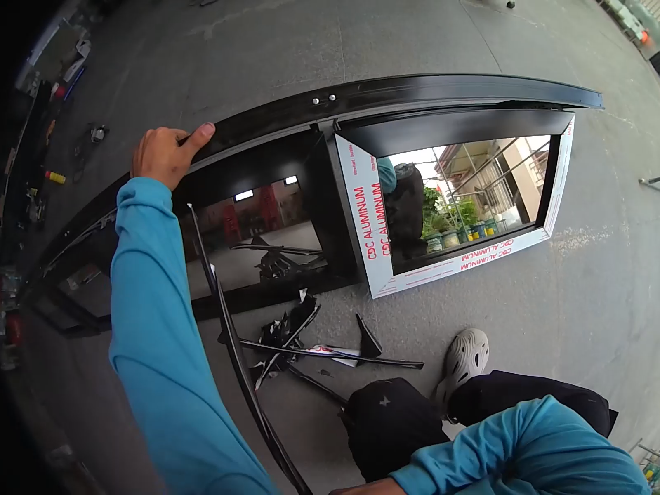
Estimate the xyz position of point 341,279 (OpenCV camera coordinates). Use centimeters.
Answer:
(2.6, 7.6, 60.8)

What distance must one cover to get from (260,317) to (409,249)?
1.763ft

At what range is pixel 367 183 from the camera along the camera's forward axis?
403mm

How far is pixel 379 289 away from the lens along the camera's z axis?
55.2 cm

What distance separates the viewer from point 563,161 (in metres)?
0.384

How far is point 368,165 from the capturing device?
1.260ft

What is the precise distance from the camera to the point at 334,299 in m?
0.626

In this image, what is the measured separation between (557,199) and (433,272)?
396mm

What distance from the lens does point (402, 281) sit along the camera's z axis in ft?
1.808

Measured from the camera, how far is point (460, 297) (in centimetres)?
59.6

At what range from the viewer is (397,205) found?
1.486 ft

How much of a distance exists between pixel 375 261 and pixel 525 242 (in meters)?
0.421

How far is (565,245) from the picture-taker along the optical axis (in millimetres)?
559

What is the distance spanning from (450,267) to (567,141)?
43.6 centimetres

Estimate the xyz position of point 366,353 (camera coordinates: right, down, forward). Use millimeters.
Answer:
(83, 266, 596)

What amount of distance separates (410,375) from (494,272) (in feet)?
1.188

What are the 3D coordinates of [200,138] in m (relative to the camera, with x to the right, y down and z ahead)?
(-0.161, -0.127, 0.258)
